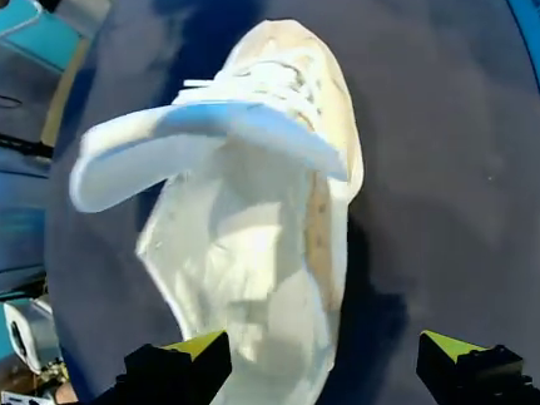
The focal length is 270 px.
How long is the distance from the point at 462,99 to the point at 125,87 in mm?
366

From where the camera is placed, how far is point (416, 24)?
20.1cm

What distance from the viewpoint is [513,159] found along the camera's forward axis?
0.550 feet

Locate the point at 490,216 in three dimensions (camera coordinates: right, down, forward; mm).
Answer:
(188, 5, 170)

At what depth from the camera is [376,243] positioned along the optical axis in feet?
0.63

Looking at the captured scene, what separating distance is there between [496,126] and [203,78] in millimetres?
289

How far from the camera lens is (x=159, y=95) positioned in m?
0.25

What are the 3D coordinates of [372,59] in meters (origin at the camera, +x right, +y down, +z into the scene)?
(0.087, -0.137, 0.207)

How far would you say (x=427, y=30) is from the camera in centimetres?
19.8

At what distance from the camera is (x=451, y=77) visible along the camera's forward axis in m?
0.19

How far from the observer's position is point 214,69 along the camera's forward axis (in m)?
0.24

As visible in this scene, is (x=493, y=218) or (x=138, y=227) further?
(x=138, y=227)

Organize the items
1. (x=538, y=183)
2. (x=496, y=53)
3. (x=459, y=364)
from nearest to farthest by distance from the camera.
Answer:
(x=459, y=364)
(x=538, y=183)
(x=496, y=53)

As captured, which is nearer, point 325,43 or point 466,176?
point 466,176

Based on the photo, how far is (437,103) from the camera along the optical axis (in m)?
0.19

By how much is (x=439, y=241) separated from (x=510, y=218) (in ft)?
0.27

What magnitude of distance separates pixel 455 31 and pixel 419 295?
28.2 cm

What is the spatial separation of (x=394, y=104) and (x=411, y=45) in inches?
3.08

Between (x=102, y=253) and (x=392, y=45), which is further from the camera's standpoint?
(x=102, y=253)

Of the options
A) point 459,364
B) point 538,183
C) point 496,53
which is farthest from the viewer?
point 496,53

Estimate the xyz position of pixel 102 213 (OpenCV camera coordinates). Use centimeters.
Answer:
(-19.3, 0.5, 25.6)

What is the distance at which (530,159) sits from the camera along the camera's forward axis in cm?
16.2

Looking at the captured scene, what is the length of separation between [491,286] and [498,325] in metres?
0.04
